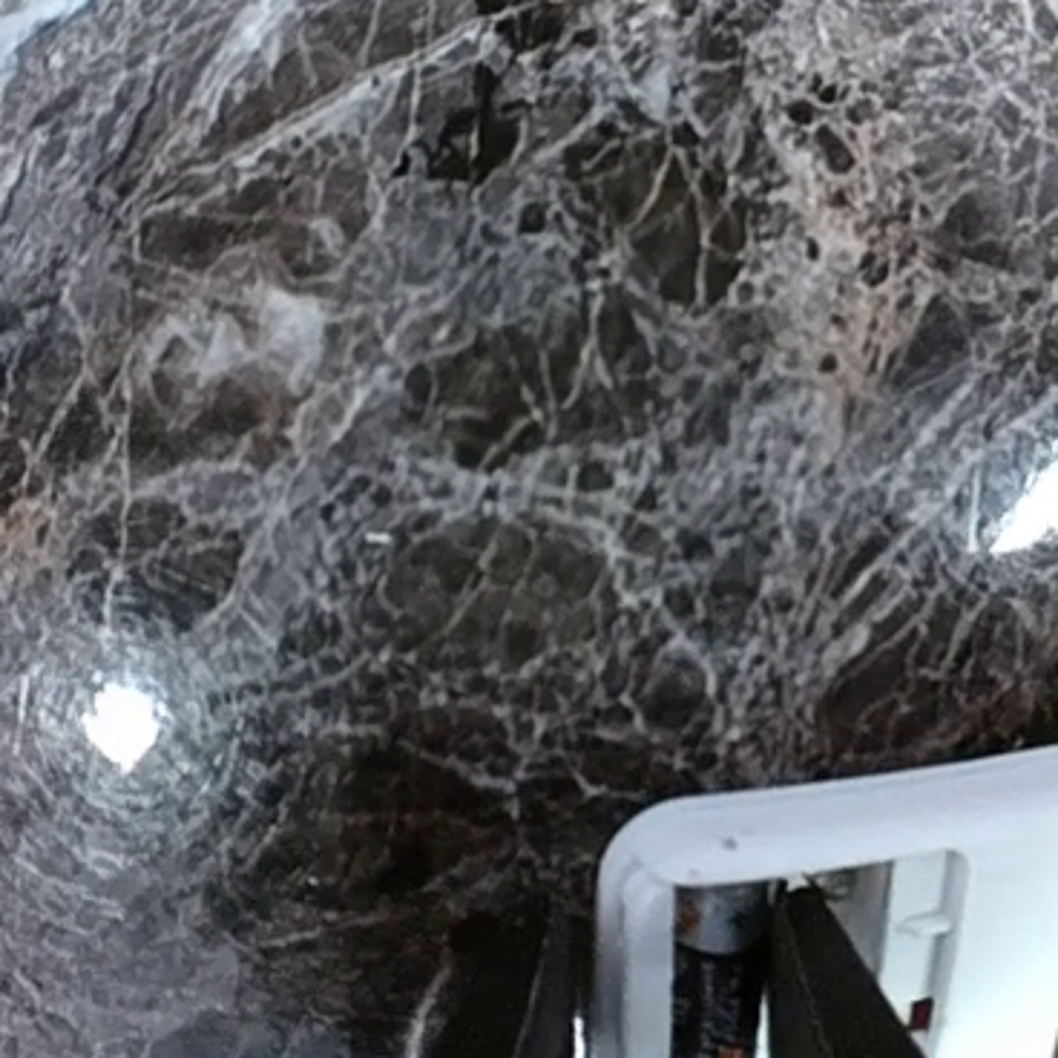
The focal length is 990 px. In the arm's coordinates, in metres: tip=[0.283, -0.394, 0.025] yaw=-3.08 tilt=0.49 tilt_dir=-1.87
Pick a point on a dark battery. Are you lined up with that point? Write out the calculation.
Dark battery: at (720, 996)
Going straight down, the gripper lands at: (672, 932)
Offset right in the image ~ 0.004 m
Offset up in the image ~ -0.004 m
Image right, in the arm's axes = (cos(yaw), sin(yaw)) = (cos(-3.08), sin(-3.08)) = (-0.998, -0.062)
Image up, in the arm's axes = (-sin(yaw), cos(yaw)) = (0.062, -0.998)
Move = offset right * image right + offset up * image up = 0.004 * (-0.998, -0.062) + (-0.004) * (0.062, -0.998) = (-0.004, 0.004) m
Target = tip + move = (0.283, -0.394) + (-0.004, 0.004) = (0.279, -0.390) m
Length of the move = sqrt((-0.004)**2 + 0.004**2) = 0.006 m
Lined up (within 0.02 m)? 0.006 < 0.02, so yes
